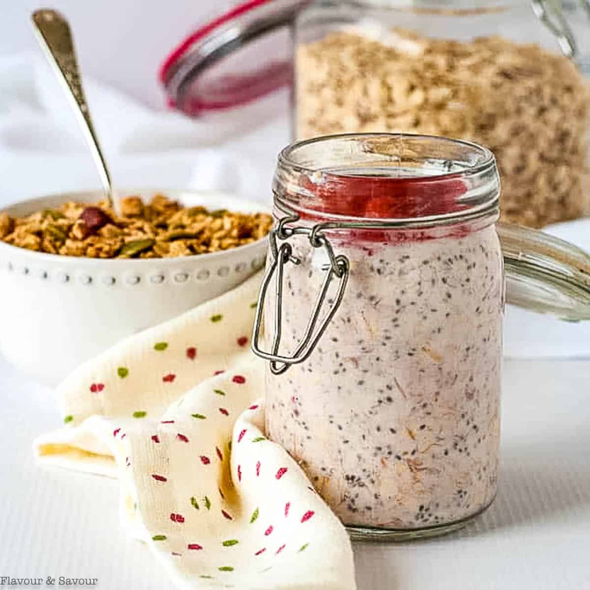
Of the red jam layer at [386, 203] and pixel [588, 360], is the latter farther from the camera?
A: No
B: Yes
Answer:
B
how far is the metal clasp wire at [278, 268] from the silver spoon at [70, 80] in real life
A: 20 inches
B: 11 inches
Answer:
B
How far away from the viewer does the metal clasp wire at [278, 268] sit?
A: 81 inches
B: 54 inches
C: 24 inches
D: 36 inches
Answer:
C
How far off is the overnight oats at [387, 329] from whoever took this picture?
A: 23 inches
B: 11 inches
Answer:
A
Quick one: depth of the silver spoon at [70, 80]?
A: 33 inches
B: 52 inches
C: 21 inches
D: 80 inches
Answer:
A
Depth reading at pixel [518, 90]?
A: 8 inches
B: 17 inches
C: 36 inches
D: 4 inches
Answer:
C
